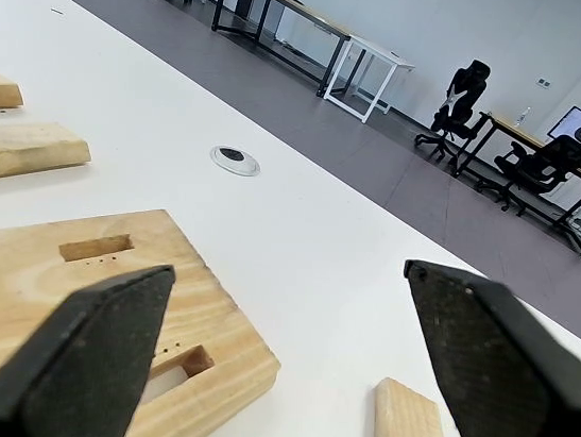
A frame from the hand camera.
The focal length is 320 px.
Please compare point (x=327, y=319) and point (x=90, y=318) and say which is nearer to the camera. It's point (x=90, y=318).
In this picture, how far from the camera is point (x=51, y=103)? Approximately 11.6 inches.
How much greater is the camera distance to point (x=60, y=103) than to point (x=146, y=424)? Close to 7.1 inches.
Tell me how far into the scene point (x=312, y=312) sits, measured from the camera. 8.8 inches from the camera.
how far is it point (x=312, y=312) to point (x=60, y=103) Approximately 11.3 inches.
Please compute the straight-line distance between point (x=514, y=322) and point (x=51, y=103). Just about 14.4 inches.
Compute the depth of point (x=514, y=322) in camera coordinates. Depth: 2.3 inches.
